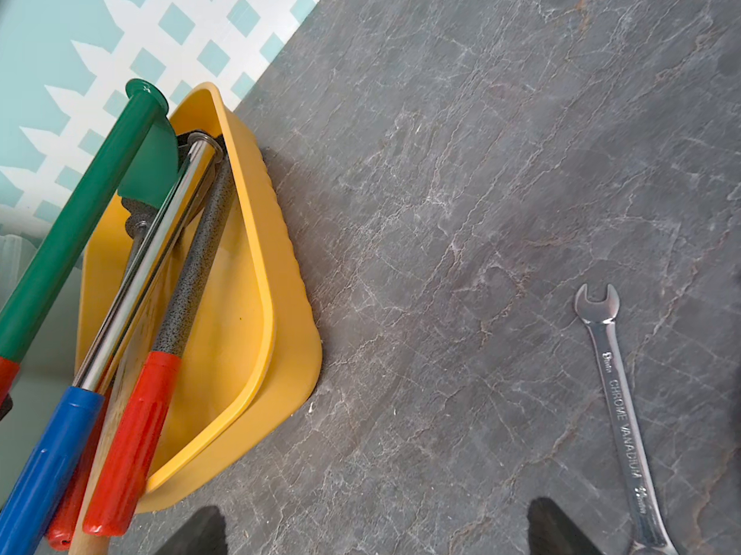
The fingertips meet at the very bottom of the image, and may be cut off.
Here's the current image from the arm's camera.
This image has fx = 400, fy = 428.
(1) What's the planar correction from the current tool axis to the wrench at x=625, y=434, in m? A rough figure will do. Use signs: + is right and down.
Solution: 0.12, 0.04
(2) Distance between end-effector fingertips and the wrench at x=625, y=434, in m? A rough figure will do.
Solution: 0.15
